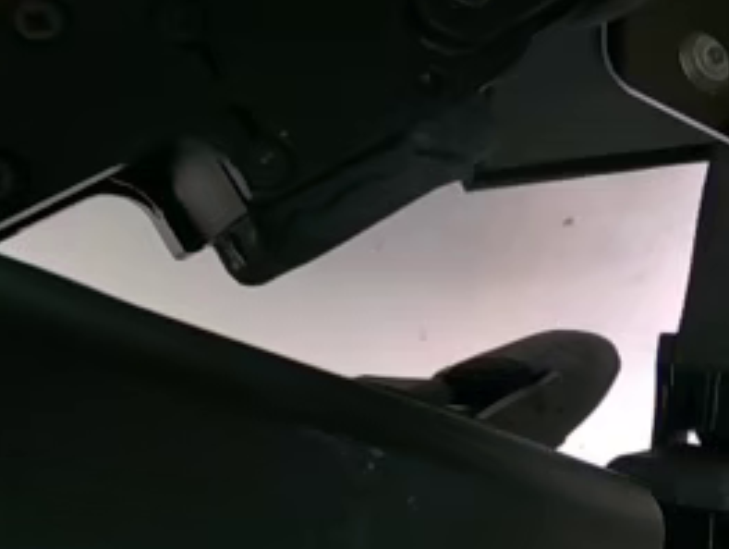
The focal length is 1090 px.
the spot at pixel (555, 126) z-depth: 7.3 in
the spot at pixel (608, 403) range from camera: 12.8 in
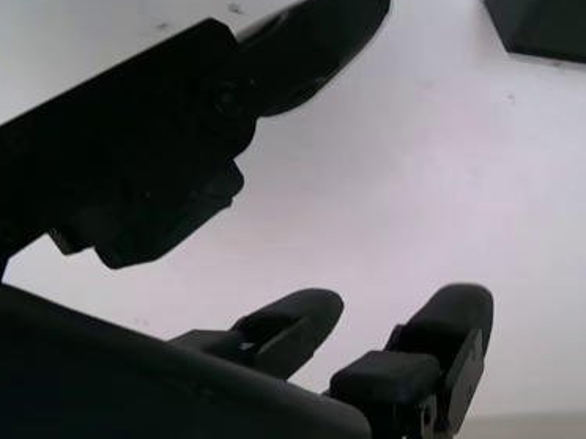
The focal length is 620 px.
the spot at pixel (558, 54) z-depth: 9.5 in
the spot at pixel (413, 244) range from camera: 16.7 in
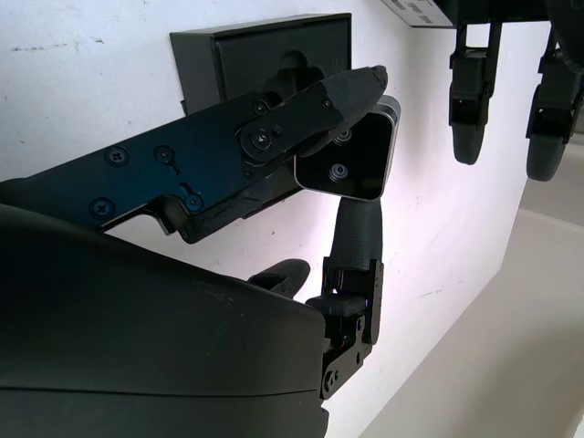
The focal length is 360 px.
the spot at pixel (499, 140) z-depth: 21.0 in
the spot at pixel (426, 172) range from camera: 15.9 in
